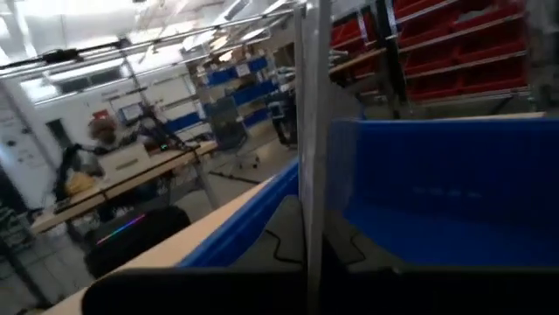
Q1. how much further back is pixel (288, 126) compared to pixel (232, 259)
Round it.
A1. 3.55 m behind.

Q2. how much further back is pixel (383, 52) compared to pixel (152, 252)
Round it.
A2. 2.72 m behind.

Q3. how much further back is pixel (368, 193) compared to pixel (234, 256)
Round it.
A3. 0.31 m behind.

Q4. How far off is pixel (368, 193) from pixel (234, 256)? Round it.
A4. Somewhere around 0.40 m.

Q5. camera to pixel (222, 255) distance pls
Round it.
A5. Pixel (222, 255) sits about 0.32 m away.

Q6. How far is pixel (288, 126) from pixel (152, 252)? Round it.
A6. Roughly 3.13 m.

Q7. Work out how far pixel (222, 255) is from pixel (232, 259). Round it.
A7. Approximately 0.02 m.

